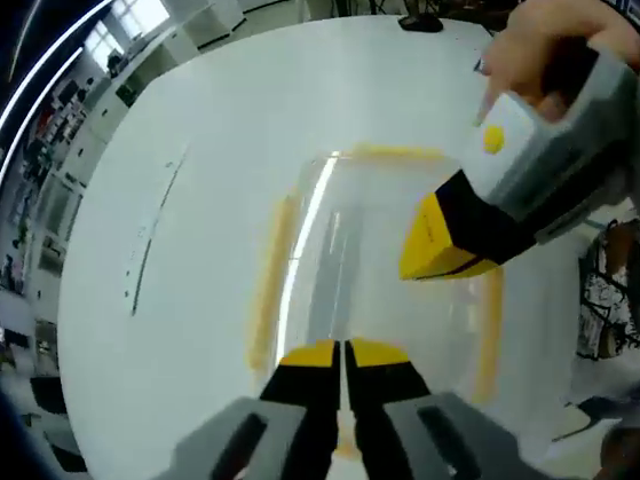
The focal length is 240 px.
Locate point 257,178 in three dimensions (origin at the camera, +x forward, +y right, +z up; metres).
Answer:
(0.277, -0.076, 0.073)

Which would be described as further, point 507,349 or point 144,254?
point 144,254

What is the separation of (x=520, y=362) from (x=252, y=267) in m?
0.280

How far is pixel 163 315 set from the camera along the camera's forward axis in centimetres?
25.7

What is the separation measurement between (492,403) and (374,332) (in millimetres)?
138

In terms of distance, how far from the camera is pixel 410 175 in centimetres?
22.5

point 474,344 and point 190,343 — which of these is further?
point 190,343

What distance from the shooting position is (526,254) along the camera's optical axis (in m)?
0.167

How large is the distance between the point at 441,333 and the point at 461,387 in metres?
0.057

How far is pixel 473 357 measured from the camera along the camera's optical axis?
15.8 cm

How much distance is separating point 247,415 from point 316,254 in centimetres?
18.0

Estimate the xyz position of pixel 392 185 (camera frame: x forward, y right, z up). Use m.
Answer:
(0.228, 0.071, 0.054)

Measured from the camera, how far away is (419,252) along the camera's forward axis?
9.4 centimetres

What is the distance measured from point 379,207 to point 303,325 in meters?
0.130

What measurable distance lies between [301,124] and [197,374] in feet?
1.088

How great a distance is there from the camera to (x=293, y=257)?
232mm

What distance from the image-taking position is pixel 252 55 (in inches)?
16.52

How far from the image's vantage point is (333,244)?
22.5 centimetres

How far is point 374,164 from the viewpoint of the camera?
9.46 inches

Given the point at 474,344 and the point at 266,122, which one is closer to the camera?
the point at 474,344

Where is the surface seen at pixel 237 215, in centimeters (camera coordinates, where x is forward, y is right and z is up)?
(26.7, -9.5, 2.7)

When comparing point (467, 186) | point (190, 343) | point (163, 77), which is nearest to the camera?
point (467, 186)

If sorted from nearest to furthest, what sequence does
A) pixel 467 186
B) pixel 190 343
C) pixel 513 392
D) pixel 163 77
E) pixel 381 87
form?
pixel 467 186 < pixel 513 392 < pixel 190 343 < pixel 381 87 < pixel 163 77
